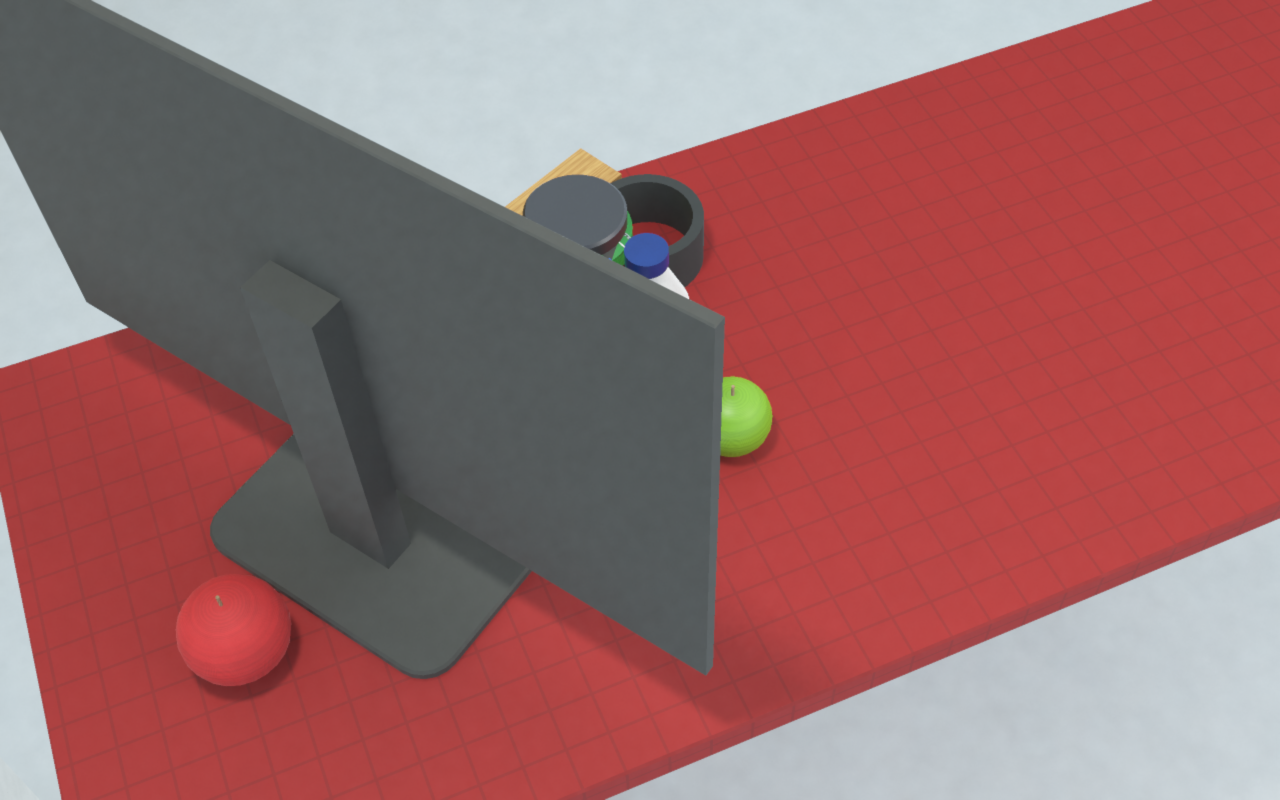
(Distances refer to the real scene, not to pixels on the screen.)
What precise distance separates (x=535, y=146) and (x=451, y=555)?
1405mm

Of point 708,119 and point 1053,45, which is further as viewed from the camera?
point 708,119

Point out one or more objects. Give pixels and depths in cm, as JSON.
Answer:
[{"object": "monitor", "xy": [380, 349], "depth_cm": 86.8}]

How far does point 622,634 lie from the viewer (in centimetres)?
102.9

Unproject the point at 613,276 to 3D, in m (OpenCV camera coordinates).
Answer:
(-0.012, -0.055, 0.668)

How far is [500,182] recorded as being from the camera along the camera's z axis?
7.611ft

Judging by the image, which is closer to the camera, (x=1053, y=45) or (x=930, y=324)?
(x=930, y=324)

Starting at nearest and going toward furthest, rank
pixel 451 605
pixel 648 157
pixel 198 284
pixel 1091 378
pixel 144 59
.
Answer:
pixel 144 59, pixel 198 284, pixel 451 605, pixel 1091 378, pixel 648 157

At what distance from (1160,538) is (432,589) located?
1.703ft

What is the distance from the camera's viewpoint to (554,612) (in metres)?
1.041

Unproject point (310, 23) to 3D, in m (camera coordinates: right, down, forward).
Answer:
(-0.566, -0.647, 2.557)

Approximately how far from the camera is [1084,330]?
3.866 ft

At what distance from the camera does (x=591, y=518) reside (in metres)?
0.860

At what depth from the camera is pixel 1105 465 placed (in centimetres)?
110.2

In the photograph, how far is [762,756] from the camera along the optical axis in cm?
175.0

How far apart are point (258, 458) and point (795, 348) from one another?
1.387 feet

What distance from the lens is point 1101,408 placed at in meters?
1.133

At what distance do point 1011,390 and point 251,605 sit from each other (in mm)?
584
